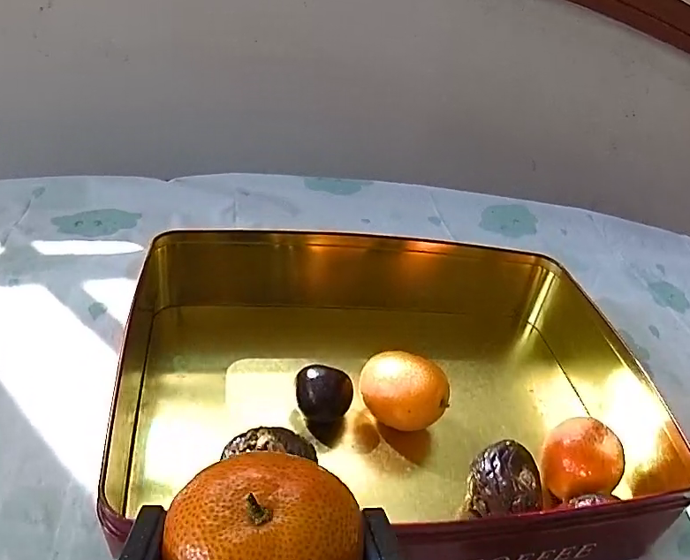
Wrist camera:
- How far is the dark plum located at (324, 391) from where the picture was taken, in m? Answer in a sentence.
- Along the camera's viewing axis, the dark plum located at (324, 391) is 0.232 m out.
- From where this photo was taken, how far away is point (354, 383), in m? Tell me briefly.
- In camera coordinates, point (354, 383) has a depth of 0.267 m.
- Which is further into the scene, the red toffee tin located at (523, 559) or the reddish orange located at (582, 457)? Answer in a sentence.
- Between the red toffee tin located at (523, 559) and the reddish orange located at (582, 457), the object deeper in the scene is the reddish orange.
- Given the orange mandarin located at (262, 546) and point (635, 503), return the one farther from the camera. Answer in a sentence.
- Checking the orange mandarin located at (262, 546) against point (635, 503), the farther from the camera turns out to be point (635, 503).
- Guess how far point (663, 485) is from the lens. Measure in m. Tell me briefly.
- The camera is separated from point (663, 485) by 0.205 m.
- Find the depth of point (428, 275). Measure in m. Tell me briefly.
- From the lens, point (428, 275) is about 0.316 m away.
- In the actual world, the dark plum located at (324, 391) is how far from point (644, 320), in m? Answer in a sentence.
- The distance separating the dark plum located at (324, 391) and point (644, 320) is roughly 0.291 m.
